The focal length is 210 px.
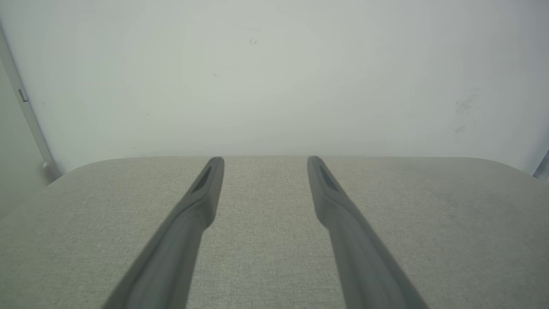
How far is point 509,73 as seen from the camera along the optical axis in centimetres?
65.9

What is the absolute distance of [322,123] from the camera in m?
0.68

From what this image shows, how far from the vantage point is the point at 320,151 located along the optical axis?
71.3 centimetres

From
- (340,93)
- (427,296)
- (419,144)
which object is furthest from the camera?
(419,144)

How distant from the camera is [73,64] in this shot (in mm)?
541

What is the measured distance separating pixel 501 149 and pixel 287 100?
89.0 cm

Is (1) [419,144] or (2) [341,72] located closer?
(2) [341,72]

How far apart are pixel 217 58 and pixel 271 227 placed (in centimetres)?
48.2

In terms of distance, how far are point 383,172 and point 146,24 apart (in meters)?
0.67

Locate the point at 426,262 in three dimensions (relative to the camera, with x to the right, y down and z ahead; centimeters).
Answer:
(18.1, 12.9, 25.0)

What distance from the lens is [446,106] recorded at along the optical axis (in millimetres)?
690

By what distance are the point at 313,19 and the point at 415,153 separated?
1.902 feet

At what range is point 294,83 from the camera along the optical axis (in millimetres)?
613

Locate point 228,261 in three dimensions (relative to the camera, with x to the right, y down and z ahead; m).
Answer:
(-0.052, 0.120, 0.240)

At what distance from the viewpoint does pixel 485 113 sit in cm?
71.8

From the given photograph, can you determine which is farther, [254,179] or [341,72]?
[341,72]

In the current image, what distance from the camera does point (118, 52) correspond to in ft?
1.77

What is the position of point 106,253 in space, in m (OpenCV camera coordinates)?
(-0.196, 0.116, 0.242)

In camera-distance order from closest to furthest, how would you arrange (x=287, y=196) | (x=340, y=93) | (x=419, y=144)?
(x=287, y=196)
(x=340, y=93)
(x=419, y=144)

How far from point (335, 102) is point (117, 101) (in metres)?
0.65

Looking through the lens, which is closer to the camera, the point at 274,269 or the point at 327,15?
the point at 274,269

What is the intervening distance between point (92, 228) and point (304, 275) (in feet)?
0.92

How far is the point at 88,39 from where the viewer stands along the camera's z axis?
20.39 inches
